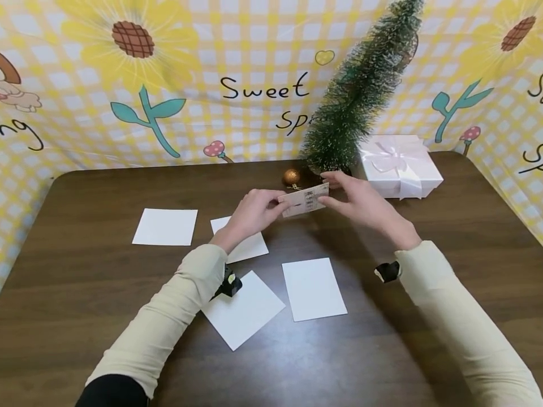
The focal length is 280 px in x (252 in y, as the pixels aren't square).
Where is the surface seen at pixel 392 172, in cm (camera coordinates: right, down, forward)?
(24.5, -6.9, 56.3)

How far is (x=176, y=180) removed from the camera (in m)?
0.629

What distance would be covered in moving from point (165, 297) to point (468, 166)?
75.8 centimetres

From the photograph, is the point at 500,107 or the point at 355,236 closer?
the point at 355,236

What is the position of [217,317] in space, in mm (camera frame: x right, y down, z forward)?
(-87, 202, 438)

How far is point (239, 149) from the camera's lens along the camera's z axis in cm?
63.6

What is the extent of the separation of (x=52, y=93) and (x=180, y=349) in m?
0.488

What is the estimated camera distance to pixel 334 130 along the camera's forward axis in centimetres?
47.6

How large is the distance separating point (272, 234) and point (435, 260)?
0.930ft

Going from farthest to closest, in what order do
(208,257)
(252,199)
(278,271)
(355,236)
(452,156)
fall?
(452,156) > (355,236) > (278,271) > (252,199) > (208,257)

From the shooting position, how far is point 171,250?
509 millimetres

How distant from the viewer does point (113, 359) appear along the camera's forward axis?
0.289 metres

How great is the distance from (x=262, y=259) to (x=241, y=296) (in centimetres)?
8.2

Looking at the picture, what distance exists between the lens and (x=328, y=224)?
571mm

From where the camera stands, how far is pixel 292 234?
21.66 inches

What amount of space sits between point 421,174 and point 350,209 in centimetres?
23.1

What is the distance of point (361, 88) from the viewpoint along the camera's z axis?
43.2cm

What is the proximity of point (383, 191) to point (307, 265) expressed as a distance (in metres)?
0.244

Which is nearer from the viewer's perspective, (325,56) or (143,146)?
(325,56)

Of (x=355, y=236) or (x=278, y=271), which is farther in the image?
(x=355, y=236)

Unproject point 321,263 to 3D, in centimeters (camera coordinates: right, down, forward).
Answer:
(9.2, 12.4, 51.0)

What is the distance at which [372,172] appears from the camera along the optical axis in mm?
567

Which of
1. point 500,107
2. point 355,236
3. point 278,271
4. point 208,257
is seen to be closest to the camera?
point 208,257
